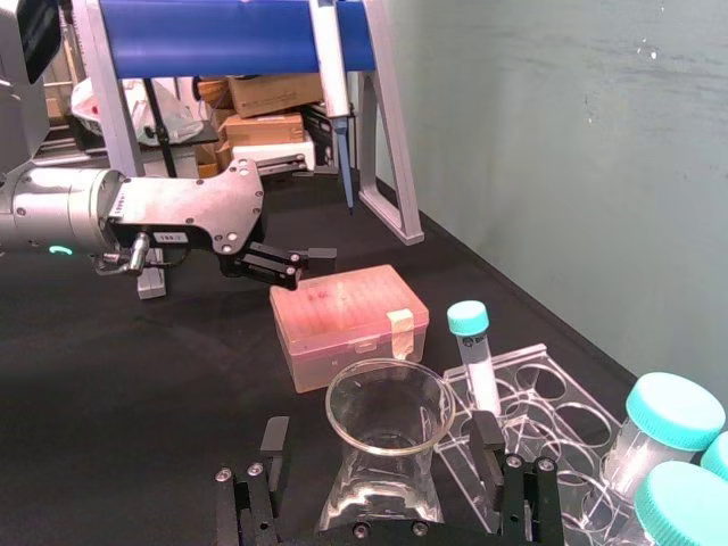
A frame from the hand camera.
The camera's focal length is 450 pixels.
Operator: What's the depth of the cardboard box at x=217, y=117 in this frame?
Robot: Judging by eye, the cardboard box at x=217, y=117 is 194.1 centimetres from the camera.
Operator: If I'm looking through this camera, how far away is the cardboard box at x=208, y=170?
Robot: The estimated depth of the cardboard box at x=208, y=170 from the camera is 179.3 centimetres.
